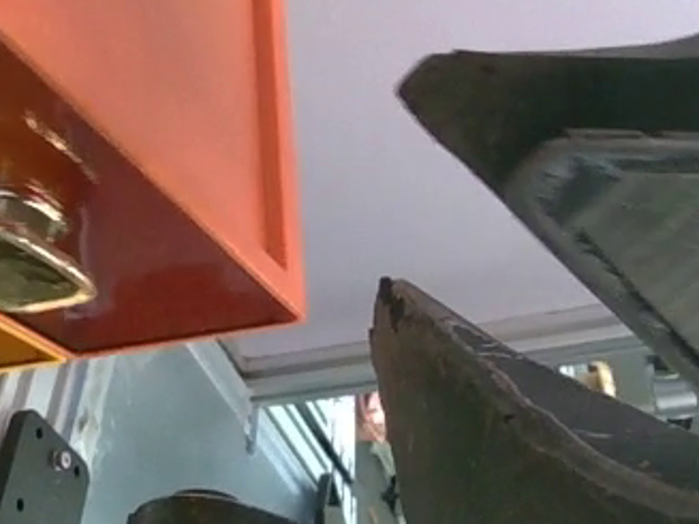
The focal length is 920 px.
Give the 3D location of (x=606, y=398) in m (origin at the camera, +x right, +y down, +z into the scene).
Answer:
(0.025, 0.014, 0.103)

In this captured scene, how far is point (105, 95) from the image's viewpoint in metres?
0.155

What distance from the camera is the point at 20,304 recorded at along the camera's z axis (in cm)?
18.6

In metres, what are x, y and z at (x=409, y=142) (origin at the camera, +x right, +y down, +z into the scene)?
(0.036, -0.079, 0.613)

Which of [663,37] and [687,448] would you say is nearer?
[687,448]

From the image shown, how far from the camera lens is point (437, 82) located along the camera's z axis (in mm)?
212

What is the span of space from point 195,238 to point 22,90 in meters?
0.061

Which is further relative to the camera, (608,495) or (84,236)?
(84,236)

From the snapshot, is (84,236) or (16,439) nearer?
(84,236)

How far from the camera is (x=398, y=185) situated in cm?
64.2

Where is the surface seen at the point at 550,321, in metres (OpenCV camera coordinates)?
(0.144, 0.043, 0.734)

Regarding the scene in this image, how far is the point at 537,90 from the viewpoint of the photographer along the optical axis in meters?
0.220

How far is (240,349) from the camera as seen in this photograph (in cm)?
76.9

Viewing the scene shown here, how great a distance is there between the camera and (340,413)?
1.045 meters

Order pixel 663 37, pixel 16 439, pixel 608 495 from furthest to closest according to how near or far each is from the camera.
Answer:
pixel 663 37
pixel 16 439
pixel 608 495

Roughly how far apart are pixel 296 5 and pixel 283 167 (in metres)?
0.315

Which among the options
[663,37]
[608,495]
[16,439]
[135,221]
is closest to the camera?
[608,495]

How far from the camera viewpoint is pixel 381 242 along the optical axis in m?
0.684

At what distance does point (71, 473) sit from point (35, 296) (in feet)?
1.101

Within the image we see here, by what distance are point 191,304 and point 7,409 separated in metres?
0.272

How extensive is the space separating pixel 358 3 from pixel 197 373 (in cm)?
30.6

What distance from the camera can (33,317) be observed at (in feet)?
0.736
